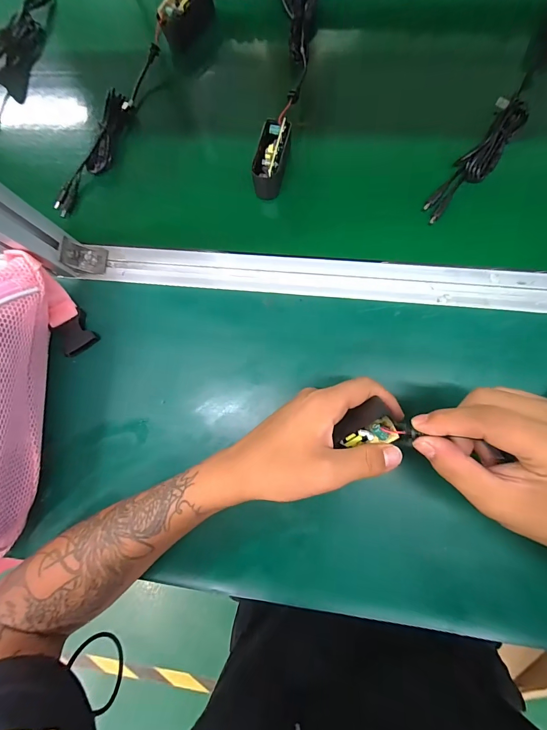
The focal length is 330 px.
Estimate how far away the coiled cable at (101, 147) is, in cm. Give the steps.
Edge pixels: (124, 95), (65, 218)
Actual size ≈ 16.1 cm
Size in the image = √((124 − 65)² + (218 − 95)²) = 136 px
Depth = focal length × actual size / size in the image = 330 × 16.1 / 136 = 39.1 cm
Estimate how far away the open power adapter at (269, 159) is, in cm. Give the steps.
Edge pixels: (284, 117), (265, 200)
Actual size ≈ 9.1 cm
Size in the image = √((284 − 265)² + (200 − 117)²) = 85 px
Depth = focal length × actual size / size in the image = 330 × 9.1 / 85 = 35.3 cm
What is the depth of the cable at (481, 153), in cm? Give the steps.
Edge pixels: (525, 102), (428, 222)
Actual size ≈ 16.0 cm
Size in the image = √((525 − 428)² + (222 − 102)²) = 154 px
Depth = focal length × actual size / size in the image = 330 × 16.0 / 154 = 34.3 cm
